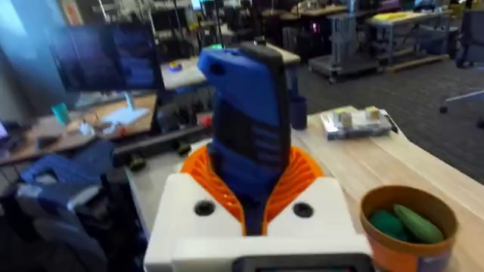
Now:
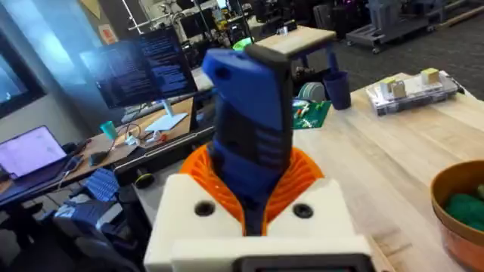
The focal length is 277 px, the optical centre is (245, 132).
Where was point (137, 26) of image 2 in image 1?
[103, 8]
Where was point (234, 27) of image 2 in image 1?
[206, 31]
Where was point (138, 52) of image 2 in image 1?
[107, 39]
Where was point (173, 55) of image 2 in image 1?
[145, 49]
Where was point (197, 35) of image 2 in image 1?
[165, 30]
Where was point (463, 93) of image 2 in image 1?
[395, 131]
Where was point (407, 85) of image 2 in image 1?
[354, 117]
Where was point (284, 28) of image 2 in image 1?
[254, 42]
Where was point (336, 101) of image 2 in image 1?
[294, 122]
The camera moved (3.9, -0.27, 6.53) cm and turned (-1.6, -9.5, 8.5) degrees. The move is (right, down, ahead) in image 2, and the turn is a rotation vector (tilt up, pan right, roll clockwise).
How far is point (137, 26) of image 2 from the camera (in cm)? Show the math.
Match in image 1: (103, 8)
Lens distortion: small
Corrected for the turn = (103, 8) rotated by (1.6, 9.5, -8.5) degrees = (140, 26)
Disparity in x = 140 - 137 = 3 px, too small to triangulate
Depth by eye ≈ 427.8 cm
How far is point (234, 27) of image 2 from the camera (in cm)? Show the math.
Match in image 1: (206, 31)
Lens distortion: small
Corrected for the turn = (206, 31) rotated by (1.6, 9.5, -8.5) degrees = (237, 27)
Disparity in x = 237 - 234 = 3 px, too small to triangulate
Depth by eye ≈ 431.2 cm
